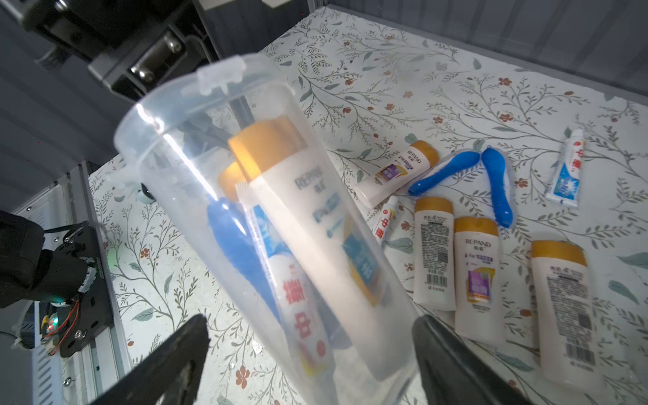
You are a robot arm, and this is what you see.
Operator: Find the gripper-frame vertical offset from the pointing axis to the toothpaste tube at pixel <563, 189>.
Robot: Move 0.9 in down.
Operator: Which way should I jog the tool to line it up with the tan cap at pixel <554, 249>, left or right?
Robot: Should be right.
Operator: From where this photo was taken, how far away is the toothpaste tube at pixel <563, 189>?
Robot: About 10.6 in.
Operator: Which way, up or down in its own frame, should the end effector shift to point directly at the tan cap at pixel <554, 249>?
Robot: For pointing at the tan cap at pixel <554, 249>, the required vertical shift in the gripper's own frame is down.
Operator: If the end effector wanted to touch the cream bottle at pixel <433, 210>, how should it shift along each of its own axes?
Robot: Move 5.6 in right, 1.8 in down and 7.1 in forward.
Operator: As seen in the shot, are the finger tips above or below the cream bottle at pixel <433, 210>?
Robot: In the shot, the finger tips are below the cream bottle at pixel <433, 210>.
